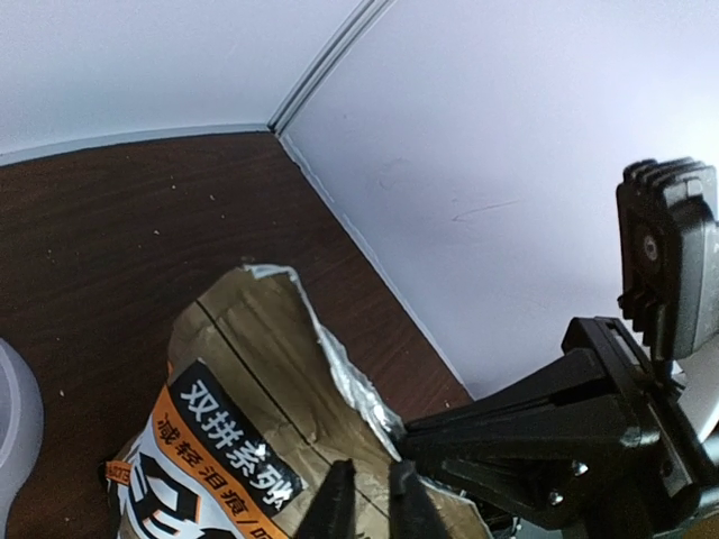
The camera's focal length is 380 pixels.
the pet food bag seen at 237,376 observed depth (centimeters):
11
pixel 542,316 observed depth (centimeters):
61
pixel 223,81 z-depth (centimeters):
52
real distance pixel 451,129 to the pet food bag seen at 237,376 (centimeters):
57
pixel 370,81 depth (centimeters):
62
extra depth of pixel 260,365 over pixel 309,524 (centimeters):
5
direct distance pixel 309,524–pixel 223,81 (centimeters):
62
